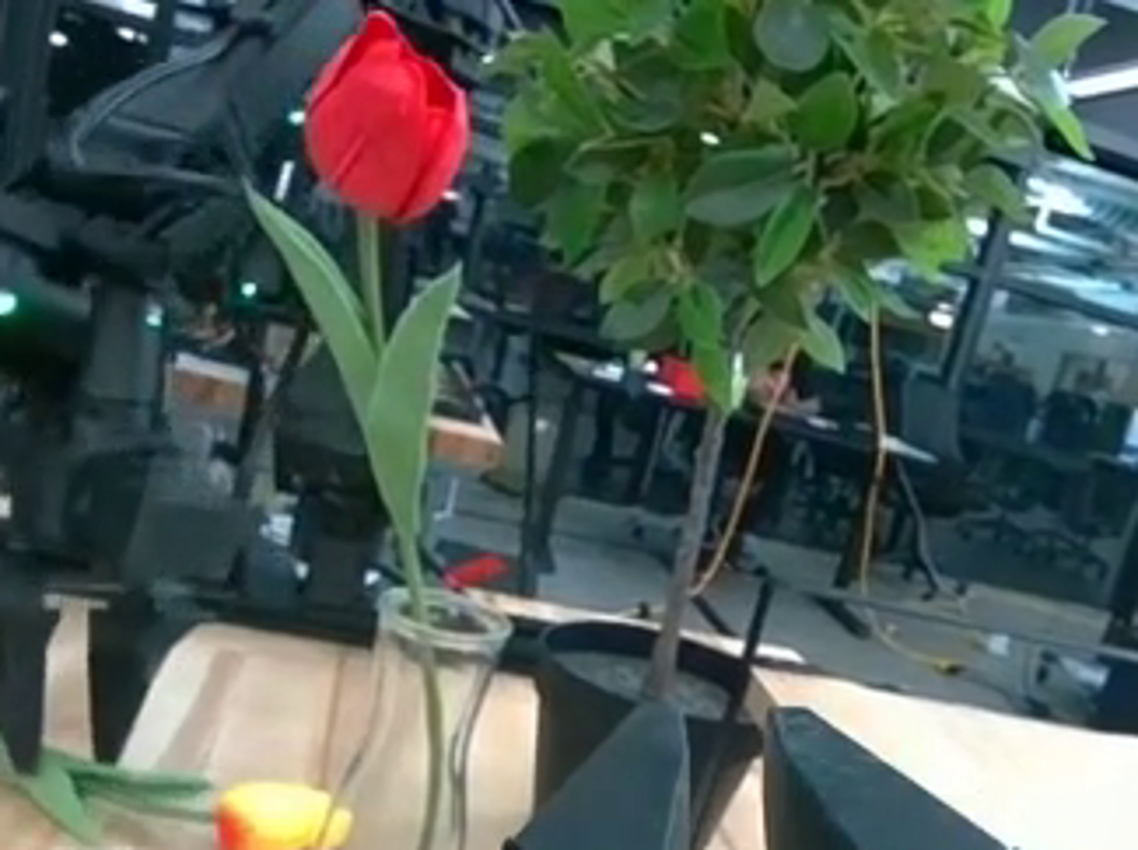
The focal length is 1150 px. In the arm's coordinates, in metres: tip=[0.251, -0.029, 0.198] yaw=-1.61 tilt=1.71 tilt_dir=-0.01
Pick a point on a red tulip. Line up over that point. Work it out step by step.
Red tulip: at (386, 117)
Spot straight below the gripper: below the image
Error right in the image ~ -0.092 m
Error up in the image ~ 0.198 m
Image right, in the arm's axes = (cos(yaw), sin(yaw)) = (cos(-1.61), sin(-1.61)) = (-0.039, -0.999)
Image up, in the arm's axes = (-sin(yaw), cos(yaw)) = (0.999, -0.039)
Move = error right * image right + error up * image up = -0.092 * (-0.039, -0.999) + 0.198 * (0.999, -0.039) = (0.201, 0.084) m
New position = tip + move = (0.251, -0.029) + (0.201, 0.084) = (0.452, 0.055) m
Distance to move = sqrt(0.201**2 + 0.084**2) = 0.218 m
Lined up before moving (within 0.02 m)? 0.218 >= 0.02, so no
